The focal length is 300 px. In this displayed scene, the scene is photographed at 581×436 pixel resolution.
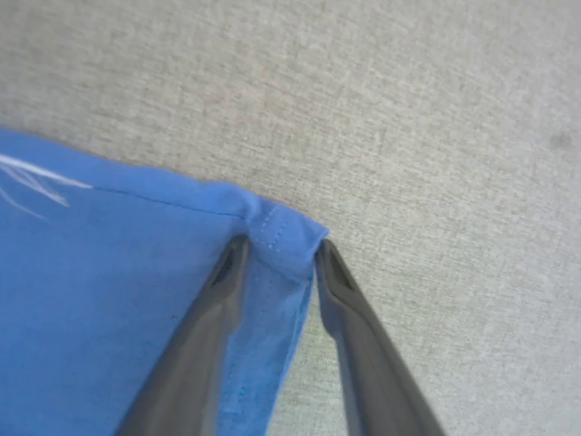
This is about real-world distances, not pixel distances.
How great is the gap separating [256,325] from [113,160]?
0.223 ft

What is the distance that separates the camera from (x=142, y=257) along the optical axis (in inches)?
3.42

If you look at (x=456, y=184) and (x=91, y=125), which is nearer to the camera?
(x=91, y=125)

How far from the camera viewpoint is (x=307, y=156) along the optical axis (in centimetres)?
10.0

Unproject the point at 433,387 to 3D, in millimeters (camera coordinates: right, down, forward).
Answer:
(61, 73, 132)

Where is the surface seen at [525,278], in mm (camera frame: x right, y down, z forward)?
(106, 28, 141)

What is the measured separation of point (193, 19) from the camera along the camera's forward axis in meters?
0.085

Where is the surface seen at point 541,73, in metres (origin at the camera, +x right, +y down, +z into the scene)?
(0.108, -0.062, 0.132)

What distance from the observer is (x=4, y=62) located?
2.77 inches

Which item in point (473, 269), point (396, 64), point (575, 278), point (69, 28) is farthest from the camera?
point (575, 278)

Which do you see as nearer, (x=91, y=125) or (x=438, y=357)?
(x=91, y=125)

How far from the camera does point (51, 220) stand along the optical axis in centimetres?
7.7

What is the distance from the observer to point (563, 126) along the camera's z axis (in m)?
0.139

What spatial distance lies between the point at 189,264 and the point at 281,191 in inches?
1.48

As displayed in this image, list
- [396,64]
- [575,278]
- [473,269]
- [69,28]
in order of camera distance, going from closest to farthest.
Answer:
[69,28], [396,64], [473,269], [575,278]

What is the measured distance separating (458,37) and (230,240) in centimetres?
11.4

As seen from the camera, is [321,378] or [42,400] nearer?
[42,400]

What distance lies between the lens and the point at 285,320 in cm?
10.1

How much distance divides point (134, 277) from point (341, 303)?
6.1 cm

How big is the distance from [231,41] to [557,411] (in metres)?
0.248

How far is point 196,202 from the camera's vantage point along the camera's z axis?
8.9 centimetres

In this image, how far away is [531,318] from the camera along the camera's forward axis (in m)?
0.147

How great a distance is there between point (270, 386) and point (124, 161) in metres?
0.089
